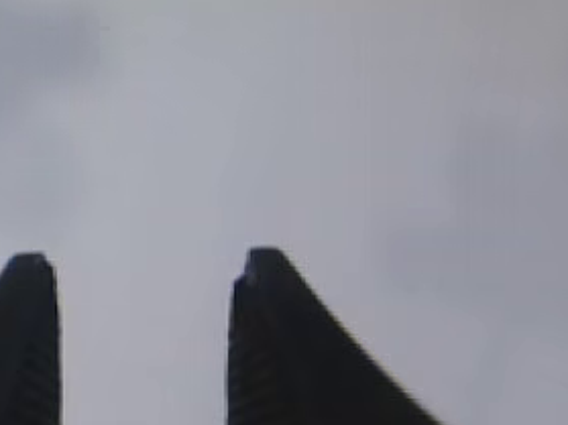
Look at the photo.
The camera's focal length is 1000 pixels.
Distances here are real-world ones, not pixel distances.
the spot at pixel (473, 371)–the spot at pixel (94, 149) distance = 16 centimeters
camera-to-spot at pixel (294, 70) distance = 37 centimeters
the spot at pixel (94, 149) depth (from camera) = 34 centimeters
